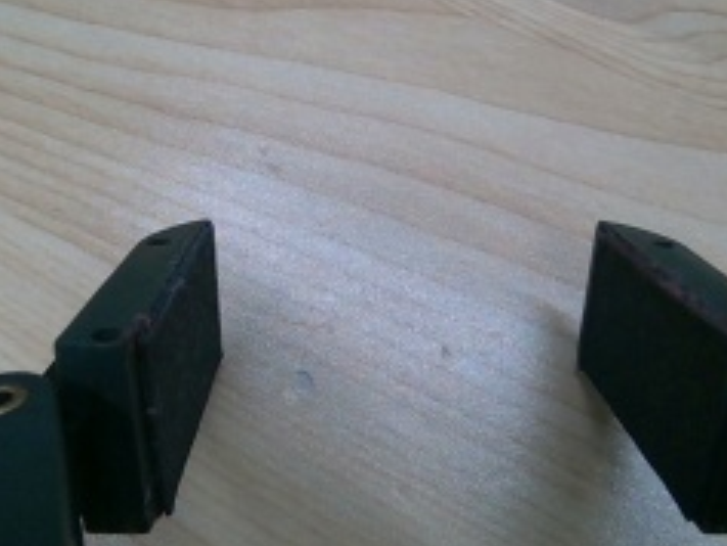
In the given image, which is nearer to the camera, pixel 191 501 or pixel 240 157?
pixel 191 501

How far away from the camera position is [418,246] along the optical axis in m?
0.124

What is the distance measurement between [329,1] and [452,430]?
9.9cm

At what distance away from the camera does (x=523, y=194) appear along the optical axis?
0.425ft

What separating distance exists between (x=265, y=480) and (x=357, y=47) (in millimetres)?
92

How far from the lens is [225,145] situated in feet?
0.435

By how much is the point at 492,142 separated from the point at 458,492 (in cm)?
6.8

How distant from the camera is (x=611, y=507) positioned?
10.6 centimetres

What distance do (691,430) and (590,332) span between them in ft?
0.106

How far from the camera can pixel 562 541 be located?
0.340 feet

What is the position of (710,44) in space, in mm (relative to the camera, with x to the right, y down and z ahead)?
(77, -51, 147)

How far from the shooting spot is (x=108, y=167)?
13.0 centimetres

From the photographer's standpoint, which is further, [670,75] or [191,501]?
[670,75]

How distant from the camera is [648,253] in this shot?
3.35 inches

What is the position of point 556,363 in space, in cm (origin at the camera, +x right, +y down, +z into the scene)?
(3.3, 1.5, 11.6)

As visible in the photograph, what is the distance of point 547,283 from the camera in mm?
122

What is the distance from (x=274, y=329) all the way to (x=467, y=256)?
0.124ft

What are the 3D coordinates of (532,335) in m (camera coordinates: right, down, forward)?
(0.029, 0.011, 0.118)

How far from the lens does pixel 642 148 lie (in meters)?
0.134

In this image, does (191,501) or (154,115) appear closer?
(191,501)
